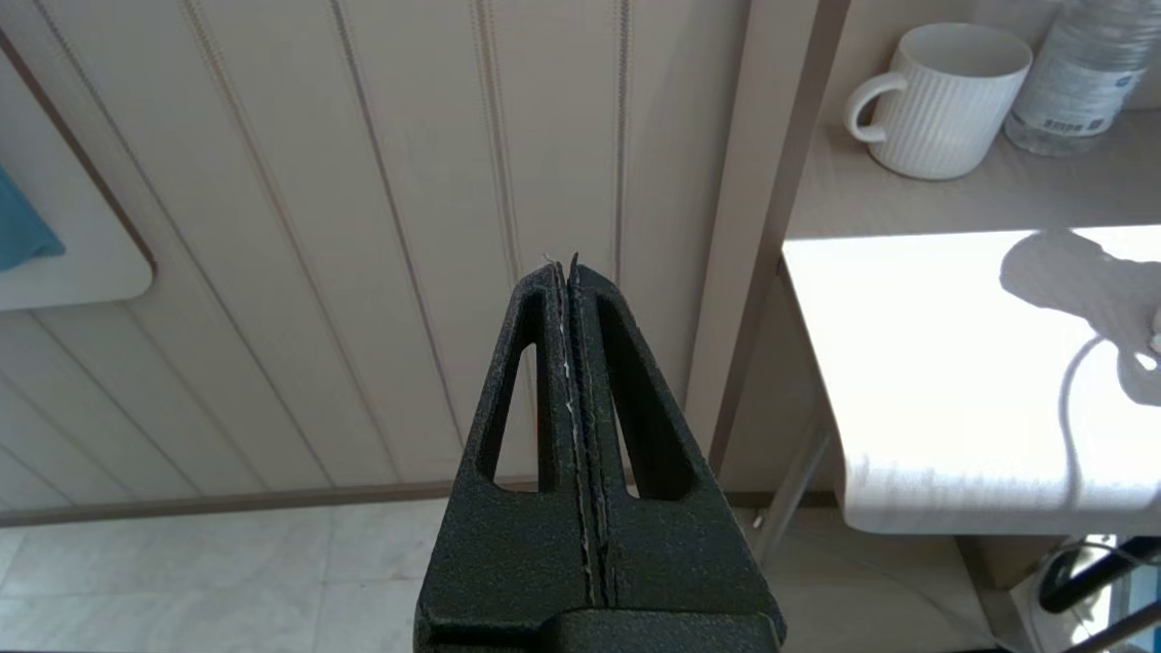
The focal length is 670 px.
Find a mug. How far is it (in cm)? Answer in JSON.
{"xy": [942, 98], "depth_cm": 46.5}
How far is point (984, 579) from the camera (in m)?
0.905
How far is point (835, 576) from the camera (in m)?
0.938
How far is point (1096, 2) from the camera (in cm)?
44.7
